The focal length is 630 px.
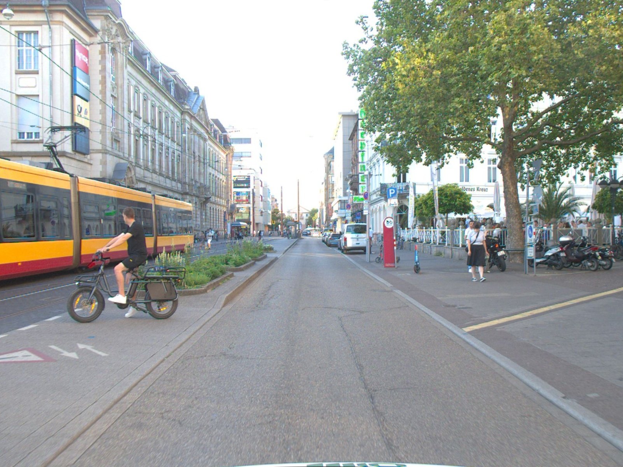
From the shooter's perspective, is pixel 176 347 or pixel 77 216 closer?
pixel 176 347

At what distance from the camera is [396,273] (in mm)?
23558

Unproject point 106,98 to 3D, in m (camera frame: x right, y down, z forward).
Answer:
(-16.71, -10.49, 51.60)

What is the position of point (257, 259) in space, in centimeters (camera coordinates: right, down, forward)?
(-257, 117, 3012)

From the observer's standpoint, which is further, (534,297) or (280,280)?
(280,280)

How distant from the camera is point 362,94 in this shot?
2553cm

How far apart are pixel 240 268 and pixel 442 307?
32.6 feet

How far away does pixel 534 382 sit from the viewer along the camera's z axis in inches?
258

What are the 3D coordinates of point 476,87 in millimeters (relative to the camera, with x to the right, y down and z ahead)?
(5278, -4468, 20038)

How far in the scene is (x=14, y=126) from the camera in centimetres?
4600

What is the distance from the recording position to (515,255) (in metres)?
25.7

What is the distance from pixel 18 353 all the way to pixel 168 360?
1960mm

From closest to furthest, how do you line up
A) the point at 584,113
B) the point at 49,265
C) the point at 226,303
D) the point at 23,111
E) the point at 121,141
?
the point at 226,303 < the point at 49,265 < the point at 584,113 < the point at 23,111 < the point at 121,141

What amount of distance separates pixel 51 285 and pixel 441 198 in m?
24.8

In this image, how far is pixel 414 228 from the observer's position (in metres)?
45.2

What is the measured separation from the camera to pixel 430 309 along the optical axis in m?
13.0

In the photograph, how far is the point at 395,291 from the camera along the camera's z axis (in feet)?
55.4

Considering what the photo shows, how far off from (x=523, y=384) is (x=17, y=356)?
19.7 feet

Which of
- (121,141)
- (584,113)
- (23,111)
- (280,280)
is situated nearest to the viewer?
(280,280)

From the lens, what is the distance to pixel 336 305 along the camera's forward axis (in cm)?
1341

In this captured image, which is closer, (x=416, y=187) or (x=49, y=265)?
(x=49, y=265)

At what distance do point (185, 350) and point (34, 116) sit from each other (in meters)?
43.2

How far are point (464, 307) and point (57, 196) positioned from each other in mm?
13464
